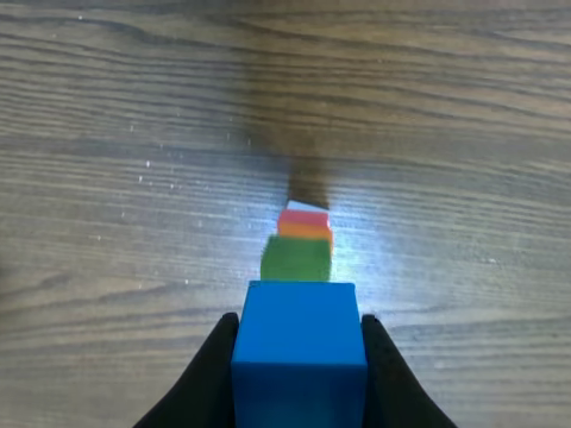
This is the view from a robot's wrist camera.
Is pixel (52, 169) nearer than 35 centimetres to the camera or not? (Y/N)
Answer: Y
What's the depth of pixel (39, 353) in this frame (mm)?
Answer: It's about 287 millimetres away.
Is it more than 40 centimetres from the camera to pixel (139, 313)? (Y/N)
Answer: N
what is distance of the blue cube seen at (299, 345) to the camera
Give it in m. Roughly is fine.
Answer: Estimated at 0.08 metres.
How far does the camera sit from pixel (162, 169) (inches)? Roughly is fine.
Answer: 10 inches.
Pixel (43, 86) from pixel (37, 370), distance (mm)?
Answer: Approximately 204 millimetres.
